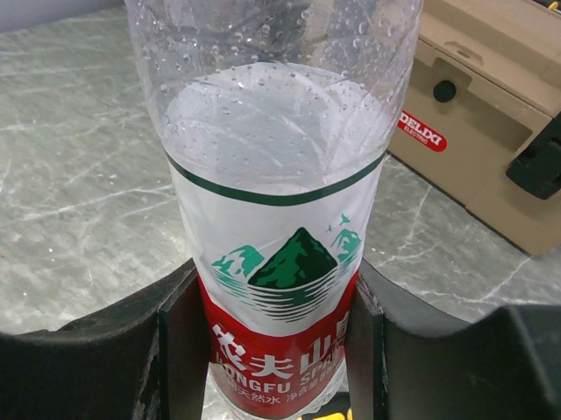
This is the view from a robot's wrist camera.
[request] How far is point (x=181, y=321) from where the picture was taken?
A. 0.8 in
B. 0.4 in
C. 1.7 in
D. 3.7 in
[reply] D. 3.7 in
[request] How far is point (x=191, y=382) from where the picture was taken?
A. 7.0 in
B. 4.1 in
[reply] B. 4.1 in
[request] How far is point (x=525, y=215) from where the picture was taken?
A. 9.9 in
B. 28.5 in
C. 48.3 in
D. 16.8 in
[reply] D. 16.8 in
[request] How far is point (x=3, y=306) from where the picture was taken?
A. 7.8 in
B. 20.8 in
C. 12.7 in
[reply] C. 12.7 in
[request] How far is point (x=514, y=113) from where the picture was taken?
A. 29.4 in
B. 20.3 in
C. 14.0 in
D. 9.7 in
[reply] C. 14.0 in
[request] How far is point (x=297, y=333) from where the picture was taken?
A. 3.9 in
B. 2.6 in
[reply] A. 3.9 in
